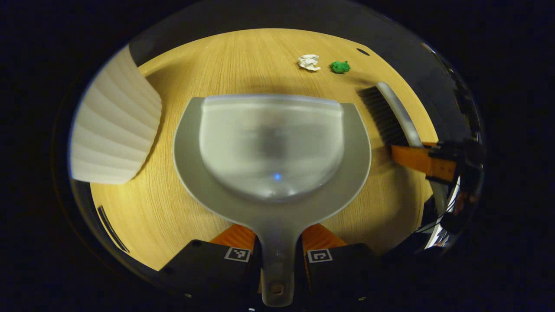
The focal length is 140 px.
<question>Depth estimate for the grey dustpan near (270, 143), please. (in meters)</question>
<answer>0.156</answer>
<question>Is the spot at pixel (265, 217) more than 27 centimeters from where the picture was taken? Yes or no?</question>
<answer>No</answer>
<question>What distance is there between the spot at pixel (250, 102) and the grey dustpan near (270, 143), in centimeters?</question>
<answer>6.4</answer>
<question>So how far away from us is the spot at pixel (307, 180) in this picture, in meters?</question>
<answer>0.151</answer>
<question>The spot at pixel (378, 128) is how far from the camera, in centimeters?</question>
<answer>19.7</answer>
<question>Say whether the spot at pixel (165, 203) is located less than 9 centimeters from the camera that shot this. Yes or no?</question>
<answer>No</answer>
